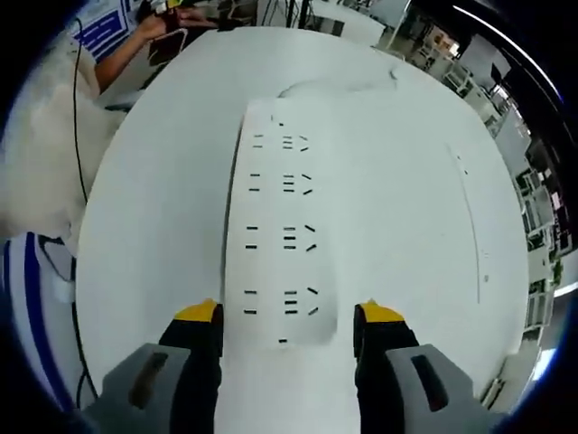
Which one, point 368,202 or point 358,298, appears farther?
point 368,202

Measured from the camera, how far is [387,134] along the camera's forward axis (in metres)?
0.226

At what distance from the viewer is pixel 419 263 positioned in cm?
17.1

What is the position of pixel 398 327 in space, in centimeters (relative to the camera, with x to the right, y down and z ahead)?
(5.4, 5.2, 7.1)

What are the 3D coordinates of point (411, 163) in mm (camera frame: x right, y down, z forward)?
(170, -79, 215)

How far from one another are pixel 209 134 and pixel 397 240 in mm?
236

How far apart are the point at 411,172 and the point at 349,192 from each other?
0.361ft

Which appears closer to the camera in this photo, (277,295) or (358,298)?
(277,295)

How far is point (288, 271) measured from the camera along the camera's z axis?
0.119m

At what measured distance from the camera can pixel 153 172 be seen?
0.164 m

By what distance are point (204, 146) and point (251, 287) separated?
0.155 meters

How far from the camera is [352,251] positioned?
16.5cm

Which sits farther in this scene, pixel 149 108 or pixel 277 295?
pixel 149 108

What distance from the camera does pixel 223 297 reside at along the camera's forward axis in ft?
0.458

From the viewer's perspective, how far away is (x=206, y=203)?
0.161 metres

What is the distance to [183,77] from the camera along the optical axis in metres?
0.222

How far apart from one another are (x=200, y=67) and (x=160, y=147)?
0.675ft
